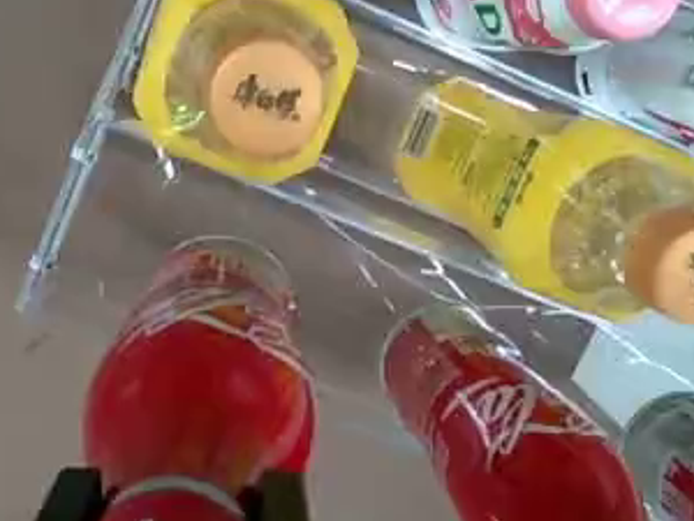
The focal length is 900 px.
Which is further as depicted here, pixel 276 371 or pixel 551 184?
pixel 551 184

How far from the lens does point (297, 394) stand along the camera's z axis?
193 mm

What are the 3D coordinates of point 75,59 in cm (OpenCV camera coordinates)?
(-15.6, -11.6, 49.9)

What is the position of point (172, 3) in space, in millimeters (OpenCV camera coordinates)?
(-51, -76, 258)

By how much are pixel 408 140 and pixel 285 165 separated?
17.5 centimetres

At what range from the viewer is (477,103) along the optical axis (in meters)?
0.395

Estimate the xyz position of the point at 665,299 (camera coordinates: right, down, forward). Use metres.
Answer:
(0.087, 0.011, 0.261)

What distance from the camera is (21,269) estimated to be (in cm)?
52.8

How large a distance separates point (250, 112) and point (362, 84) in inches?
12.57

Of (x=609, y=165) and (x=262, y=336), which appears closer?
(x=262, y=336)

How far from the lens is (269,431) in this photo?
6.88 inches

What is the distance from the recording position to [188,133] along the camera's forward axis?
0.838ft

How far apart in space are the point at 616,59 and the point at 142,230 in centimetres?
28.5

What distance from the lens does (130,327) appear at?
0.688ft

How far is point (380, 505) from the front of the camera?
24.27 inches

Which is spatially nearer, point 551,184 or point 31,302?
point 551,184

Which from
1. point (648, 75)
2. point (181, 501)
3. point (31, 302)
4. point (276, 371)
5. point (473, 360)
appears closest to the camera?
point (181, 501)

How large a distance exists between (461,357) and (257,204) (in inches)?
9.47

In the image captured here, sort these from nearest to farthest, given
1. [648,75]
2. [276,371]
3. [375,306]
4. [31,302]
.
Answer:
[276,371] → [648,75] → [31,302] → [375,306]

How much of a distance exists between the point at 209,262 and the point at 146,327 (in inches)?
2.23

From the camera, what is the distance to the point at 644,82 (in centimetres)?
47.8

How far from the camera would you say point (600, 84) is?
51.9 centimetres
